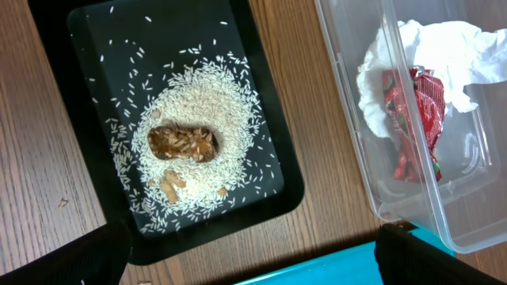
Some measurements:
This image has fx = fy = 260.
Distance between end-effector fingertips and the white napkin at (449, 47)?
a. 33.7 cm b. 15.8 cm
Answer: a.
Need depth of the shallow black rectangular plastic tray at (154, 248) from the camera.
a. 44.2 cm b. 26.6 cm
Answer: b.
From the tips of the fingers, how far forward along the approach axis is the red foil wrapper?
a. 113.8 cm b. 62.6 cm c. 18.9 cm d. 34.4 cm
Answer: c.
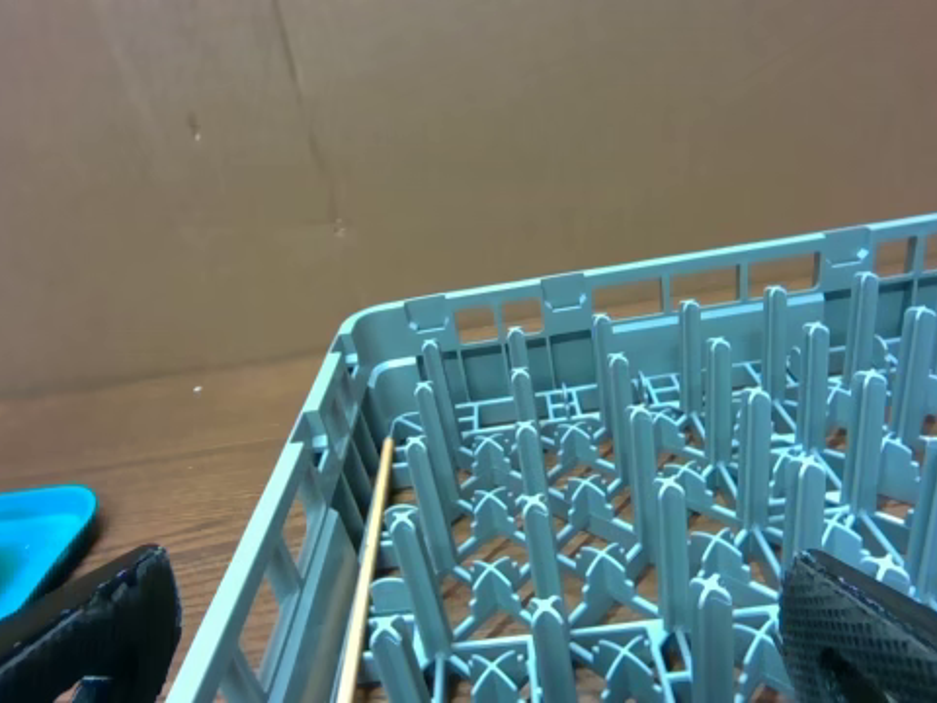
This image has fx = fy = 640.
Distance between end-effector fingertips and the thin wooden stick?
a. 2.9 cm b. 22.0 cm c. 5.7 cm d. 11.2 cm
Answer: b.
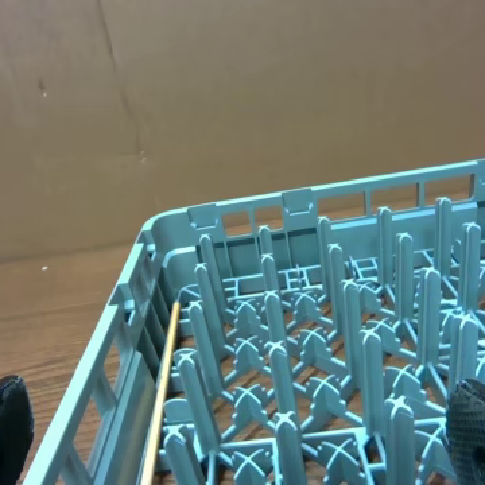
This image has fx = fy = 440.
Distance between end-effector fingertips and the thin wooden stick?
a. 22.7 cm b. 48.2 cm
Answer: a.
